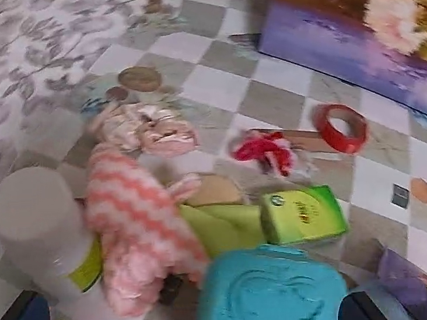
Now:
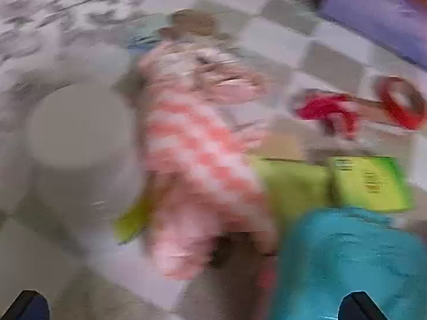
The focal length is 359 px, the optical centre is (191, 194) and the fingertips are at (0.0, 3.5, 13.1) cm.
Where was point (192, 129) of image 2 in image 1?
[125, 192]
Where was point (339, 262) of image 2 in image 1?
[248, 295]
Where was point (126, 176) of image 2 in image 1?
[77, 236]
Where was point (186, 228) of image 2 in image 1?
[134, 274]
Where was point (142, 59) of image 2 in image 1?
[92, 122]
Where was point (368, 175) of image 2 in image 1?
[300, 207]
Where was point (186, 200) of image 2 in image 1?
[130, 251]
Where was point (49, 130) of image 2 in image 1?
[8, 210]
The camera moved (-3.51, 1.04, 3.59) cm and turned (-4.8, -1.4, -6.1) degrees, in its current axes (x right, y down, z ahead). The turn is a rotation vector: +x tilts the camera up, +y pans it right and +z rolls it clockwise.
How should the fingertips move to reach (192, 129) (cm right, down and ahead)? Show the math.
Same point in image 1: (125, 192)
Lens distortion: small
With the camera's turn undone = (125, 192) rotated by (4.8, 1.4, 6.1) degrees = (136, 155)
Shift in x = 136 - 192 = -56 px
Pixels from centre = 136 - 191 = -55 px
Depth = (focal length × move right - pixels from centre × move ahead) / shift = (359 × (-3.51) - (-55) × 3.59) / (-56) = (-1260.09 - (-197.45)) / (-56) = -1062.64 / (-56) = 19.0 cm
Right of the camera = (x - centre x) × depth / focal length = (192 - 191) × 19.0 / 359 = 0.1 cm
Down from the camera = (y - centre y) × depth / focal length = (129 - 194) × 19.0 / 359 = -3.4 cm
From the fingertips = (right, down, depth) - fingertips = (0.1, -3.4, 19.0) - (0.0, 3.5, 13.1) = (0.1, -6.9, 5.9) cm
Is that point where the fingertips would close? no
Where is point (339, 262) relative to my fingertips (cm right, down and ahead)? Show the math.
Same point in image 1: (248, 295)
Lens distortion: too large to triangulate
Estimated depth ≈ 14.3 cm
Right of the camera ≈ 6.3 cm
Down from the camera ≈ 2.9 cm
From the fingertips = (right, down, depth) - fingertips = (6.3, 2.9, 14.3) - (0.0, 3.5, 13.1) = (6.3, -0.6, 1.2) cm
Is that point where the fingertips would close? no
